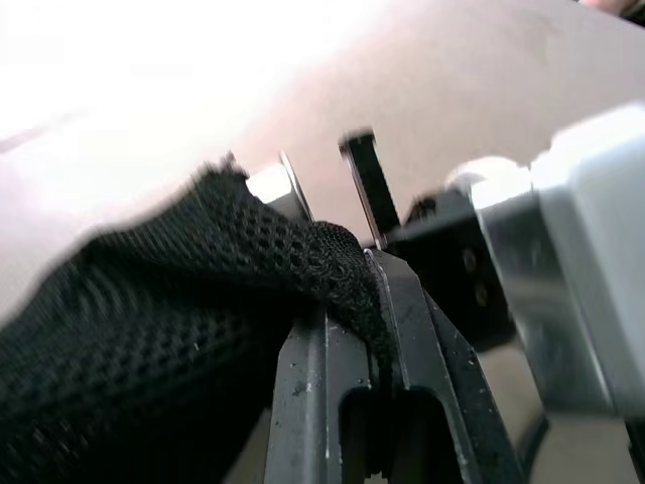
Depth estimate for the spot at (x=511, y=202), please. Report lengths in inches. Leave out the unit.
3.0

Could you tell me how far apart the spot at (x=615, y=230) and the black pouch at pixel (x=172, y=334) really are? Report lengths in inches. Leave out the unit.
3.3

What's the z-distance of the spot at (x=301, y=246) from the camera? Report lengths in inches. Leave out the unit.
2.9

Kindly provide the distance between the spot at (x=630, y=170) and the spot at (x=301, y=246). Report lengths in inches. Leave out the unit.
2.4

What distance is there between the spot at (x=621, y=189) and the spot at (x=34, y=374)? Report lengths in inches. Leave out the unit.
4.3

